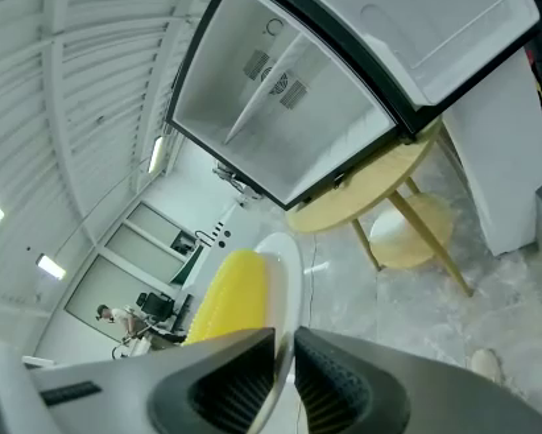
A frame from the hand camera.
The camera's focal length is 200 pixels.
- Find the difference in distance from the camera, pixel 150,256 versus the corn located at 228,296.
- Depth difference is 4556mm.
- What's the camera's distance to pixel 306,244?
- Maybe 1849mm.
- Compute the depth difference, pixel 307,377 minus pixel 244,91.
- My estimate is -526mm.
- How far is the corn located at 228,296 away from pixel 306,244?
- approx 1767mm
